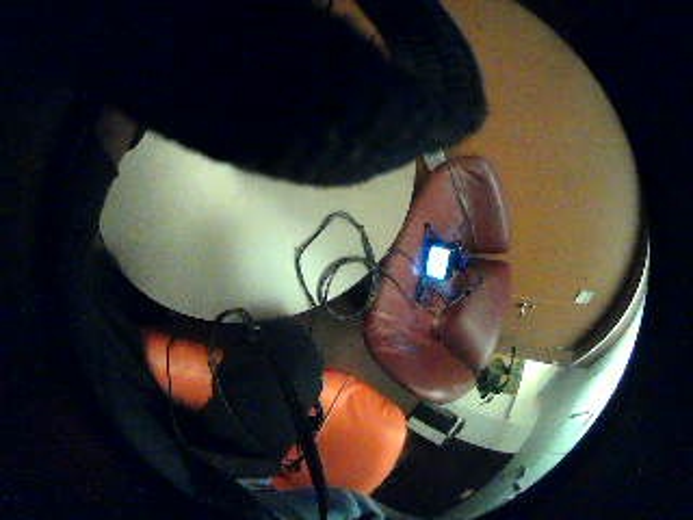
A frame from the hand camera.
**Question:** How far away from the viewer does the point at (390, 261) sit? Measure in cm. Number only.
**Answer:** 47.2

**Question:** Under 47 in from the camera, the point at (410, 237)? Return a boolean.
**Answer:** true

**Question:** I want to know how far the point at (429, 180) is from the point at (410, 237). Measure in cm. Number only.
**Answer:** 27.7

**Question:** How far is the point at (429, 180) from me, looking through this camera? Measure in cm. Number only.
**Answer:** 58.2

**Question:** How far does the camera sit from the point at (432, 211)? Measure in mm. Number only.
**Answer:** 555

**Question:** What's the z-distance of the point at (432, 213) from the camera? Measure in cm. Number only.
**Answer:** 55.5

